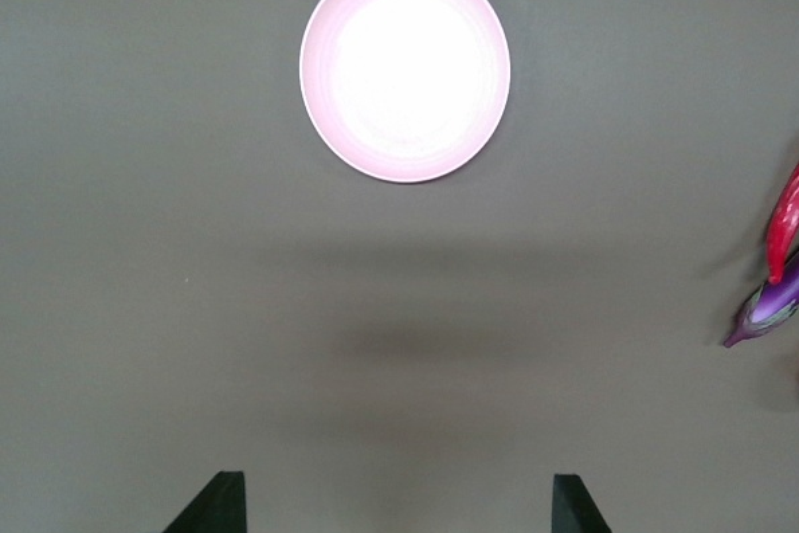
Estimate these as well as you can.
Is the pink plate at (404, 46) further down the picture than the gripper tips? No.
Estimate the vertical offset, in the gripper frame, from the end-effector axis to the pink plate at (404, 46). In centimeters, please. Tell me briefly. 26.1 centimetres up relative to the gripper axis.
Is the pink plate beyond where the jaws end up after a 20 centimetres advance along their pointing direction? yes
